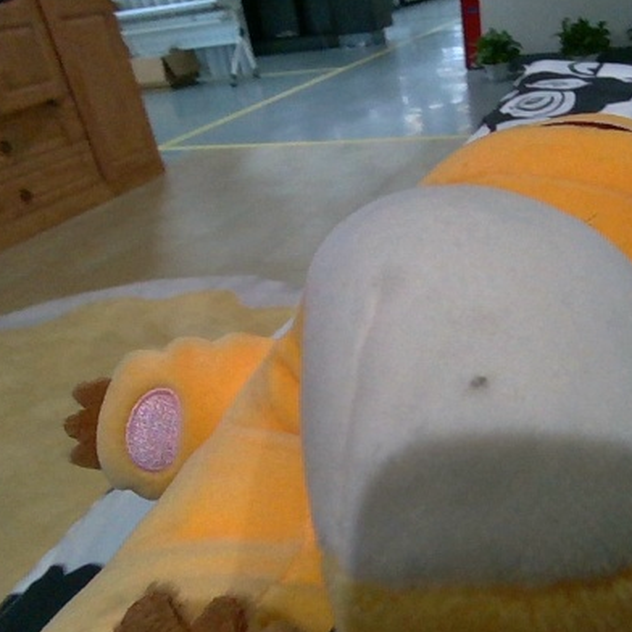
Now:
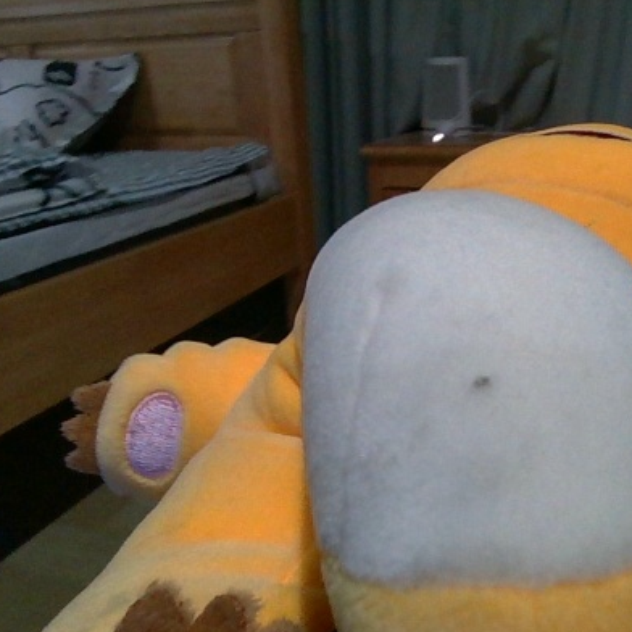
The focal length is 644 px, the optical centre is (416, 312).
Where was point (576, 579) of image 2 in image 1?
moved
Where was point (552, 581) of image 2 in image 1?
moved
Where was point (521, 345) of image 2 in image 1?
moved
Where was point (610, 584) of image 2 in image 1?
moved
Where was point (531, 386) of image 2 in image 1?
moved
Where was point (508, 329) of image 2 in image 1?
moved
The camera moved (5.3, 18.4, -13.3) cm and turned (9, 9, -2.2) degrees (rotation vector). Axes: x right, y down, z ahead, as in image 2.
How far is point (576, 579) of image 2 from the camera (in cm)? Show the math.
Match in image 1: it moved, so can't triangulate
Estimated depth: about 6.3 cm
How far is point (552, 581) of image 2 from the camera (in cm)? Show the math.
Match in image 1: it moved, so can't triangulate
Estimated depth: about 6.3 cm
